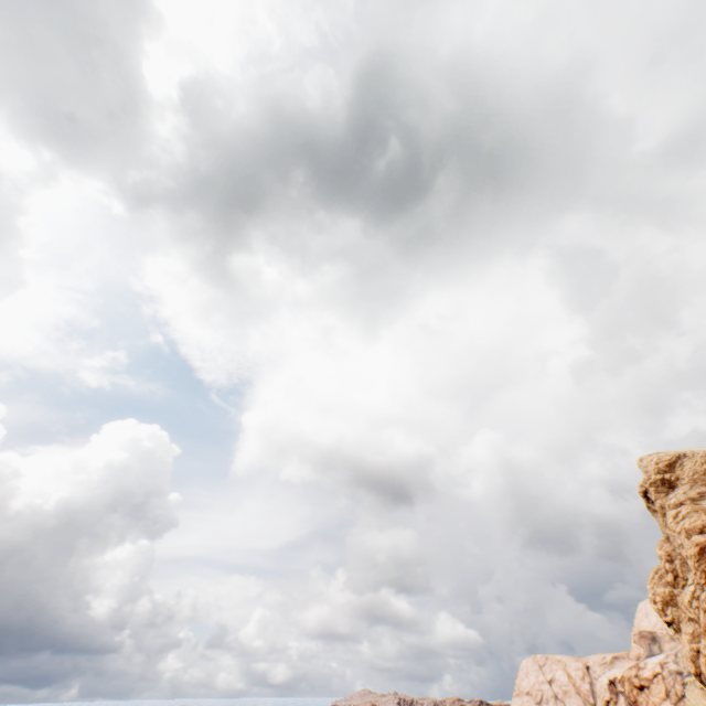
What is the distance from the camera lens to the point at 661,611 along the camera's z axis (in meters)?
28.5

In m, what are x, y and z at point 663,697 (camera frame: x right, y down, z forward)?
(63.56, 70.56, 72.25)

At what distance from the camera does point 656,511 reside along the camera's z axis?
116 ft

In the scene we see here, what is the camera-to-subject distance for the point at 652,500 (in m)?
35.8

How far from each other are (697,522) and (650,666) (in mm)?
81984

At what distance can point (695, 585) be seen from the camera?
2602 centimetres

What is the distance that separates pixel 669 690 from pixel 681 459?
248ft

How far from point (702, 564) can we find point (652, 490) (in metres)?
14.2

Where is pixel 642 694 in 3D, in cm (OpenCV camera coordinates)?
(6178, 7284, 7531)

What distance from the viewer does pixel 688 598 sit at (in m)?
26.0

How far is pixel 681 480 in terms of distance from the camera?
34.3 meters

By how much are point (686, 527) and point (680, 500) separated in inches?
219

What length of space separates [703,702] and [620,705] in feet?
97.8

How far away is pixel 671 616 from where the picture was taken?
2759 cm

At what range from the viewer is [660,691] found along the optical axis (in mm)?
73125

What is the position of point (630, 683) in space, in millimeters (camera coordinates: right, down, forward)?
(60812, 72418, 77375)

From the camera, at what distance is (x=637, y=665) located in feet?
256
